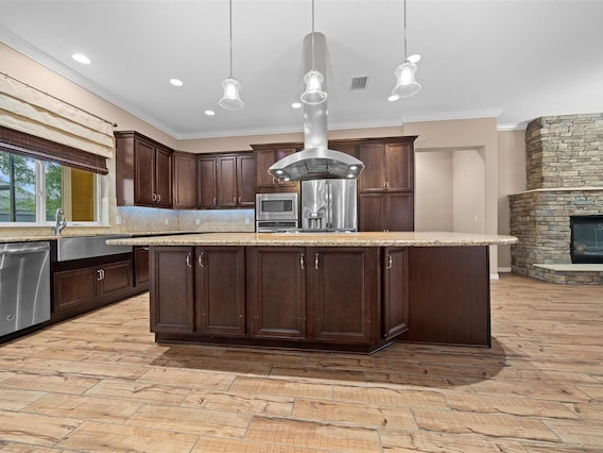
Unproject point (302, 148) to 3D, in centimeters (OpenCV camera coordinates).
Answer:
(1, -134, 482)

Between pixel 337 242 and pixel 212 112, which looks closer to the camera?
pixel 337 242

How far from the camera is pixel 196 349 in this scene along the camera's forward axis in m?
2.22

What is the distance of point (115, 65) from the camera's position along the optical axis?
325cm

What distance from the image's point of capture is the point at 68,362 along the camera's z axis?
2.00m

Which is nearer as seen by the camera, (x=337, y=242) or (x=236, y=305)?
(x=337, y=242)

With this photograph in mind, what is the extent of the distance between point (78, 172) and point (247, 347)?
341 cm

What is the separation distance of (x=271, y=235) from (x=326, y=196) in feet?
7.53

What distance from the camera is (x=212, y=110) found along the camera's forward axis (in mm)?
4639

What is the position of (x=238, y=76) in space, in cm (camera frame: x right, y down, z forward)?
(-80, -191, 354)

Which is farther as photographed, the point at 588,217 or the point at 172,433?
the point at 588,217

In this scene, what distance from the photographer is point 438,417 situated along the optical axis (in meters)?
1.44

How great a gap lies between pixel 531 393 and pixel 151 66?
14.9ft

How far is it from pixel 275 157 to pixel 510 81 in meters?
3.54

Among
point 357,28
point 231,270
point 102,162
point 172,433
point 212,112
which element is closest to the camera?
point 172,433

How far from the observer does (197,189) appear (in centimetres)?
543

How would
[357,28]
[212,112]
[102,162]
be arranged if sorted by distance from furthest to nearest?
[212,112], [102,162], [357,28]

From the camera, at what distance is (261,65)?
331 centimetres

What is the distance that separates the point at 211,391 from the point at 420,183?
626 centimetres

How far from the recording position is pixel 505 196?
5.62 metres

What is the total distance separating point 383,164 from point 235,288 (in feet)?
11.5

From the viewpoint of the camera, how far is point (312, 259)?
2.06 metres

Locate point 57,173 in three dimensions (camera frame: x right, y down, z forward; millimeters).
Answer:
(-3055, -659, 3450)
